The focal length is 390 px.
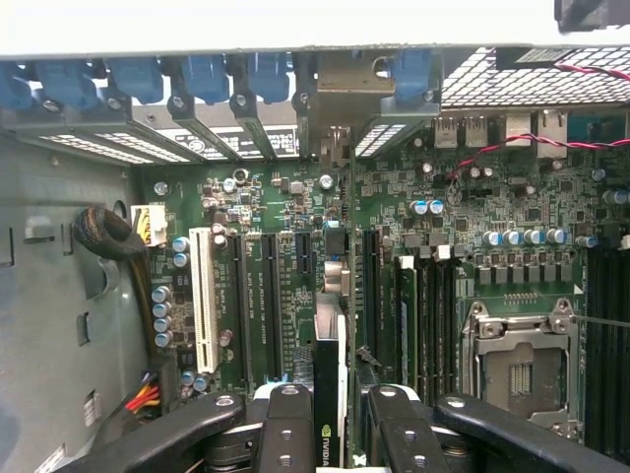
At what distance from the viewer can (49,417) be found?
0.505 feet

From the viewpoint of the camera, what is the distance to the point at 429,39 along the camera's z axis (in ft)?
0.28

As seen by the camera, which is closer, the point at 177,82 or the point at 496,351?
the point at 177,82

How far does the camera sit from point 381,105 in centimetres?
12.6

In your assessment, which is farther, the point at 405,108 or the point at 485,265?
the point at 485,265

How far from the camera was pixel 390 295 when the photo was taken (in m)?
0.24

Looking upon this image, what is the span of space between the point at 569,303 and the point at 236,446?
23.7 centimetres

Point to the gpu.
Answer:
[331, 369]

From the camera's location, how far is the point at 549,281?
0.779 ft

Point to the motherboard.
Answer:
(286, 198)

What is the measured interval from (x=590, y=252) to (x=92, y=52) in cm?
27.8

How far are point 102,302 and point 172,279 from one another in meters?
0.04

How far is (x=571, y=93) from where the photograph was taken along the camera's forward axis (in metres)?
0.18

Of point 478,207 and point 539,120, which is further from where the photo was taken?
point 478,207

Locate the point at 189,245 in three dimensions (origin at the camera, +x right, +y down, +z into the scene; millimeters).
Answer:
(-75, 3, 233)

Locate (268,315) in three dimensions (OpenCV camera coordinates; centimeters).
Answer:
(-2.8, 4.6, 23.9)

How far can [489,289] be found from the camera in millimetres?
243

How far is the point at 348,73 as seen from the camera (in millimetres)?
115

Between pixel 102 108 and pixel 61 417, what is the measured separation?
0.13 meters
